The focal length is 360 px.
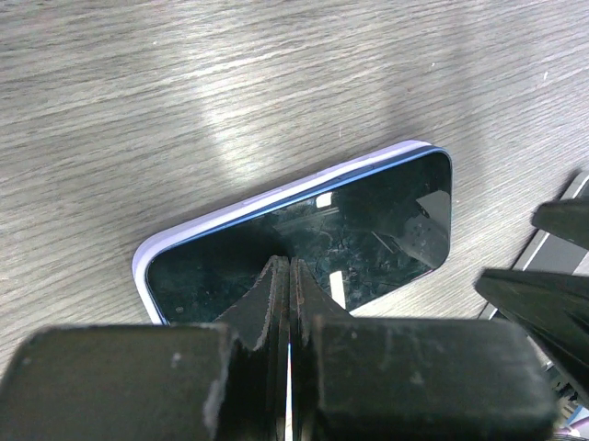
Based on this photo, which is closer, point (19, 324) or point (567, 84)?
point (19, 324)

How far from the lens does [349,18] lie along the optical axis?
0.145 meters

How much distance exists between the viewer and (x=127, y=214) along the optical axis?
0.433ft

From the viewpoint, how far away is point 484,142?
0.681ft

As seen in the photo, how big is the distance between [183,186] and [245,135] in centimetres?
3.1

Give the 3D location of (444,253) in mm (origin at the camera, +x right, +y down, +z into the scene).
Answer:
(81, 17, 196)

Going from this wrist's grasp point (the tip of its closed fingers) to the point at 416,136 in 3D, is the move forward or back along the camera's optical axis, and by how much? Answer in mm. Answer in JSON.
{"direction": "forward", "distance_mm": 33}

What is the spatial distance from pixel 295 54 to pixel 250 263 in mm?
85

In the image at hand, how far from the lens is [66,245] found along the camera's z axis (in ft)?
0.414

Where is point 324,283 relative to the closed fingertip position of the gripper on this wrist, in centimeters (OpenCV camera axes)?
(1.7, 1.0, 2.0)

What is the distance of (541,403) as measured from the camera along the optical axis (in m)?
0.030

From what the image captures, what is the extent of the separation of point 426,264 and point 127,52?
0.546 feet

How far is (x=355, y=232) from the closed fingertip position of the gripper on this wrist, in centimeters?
3.7

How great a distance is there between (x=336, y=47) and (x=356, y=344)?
142 mm

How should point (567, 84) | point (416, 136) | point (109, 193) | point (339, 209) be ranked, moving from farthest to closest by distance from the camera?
point (567, 84)
point (416, 136)
point (339, 209)
point (109, 193)

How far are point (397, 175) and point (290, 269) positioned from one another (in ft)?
0.238

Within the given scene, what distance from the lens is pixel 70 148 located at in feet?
0.384

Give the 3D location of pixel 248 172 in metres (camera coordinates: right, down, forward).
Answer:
(-0.019, -0.021, 0.148)

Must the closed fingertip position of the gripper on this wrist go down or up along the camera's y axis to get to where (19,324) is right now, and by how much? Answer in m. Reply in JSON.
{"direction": "down", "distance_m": 0.018}

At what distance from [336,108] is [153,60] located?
75 millimetres

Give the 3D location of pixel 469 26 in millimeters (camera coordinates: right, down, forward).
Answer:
(85, -96, 175)

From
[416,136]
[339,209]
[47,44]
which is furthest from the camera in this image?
[416,136]

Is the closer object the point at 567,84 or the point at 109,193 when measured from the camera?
the point at 109,193

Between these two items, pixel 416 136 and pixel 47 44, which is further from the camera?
pixel 416 136

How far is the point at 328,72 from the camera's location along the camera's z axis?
0.149 metres

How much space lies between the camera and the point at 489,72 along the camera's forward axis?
191mm

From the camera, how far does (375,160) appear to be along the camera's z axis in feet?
0.543
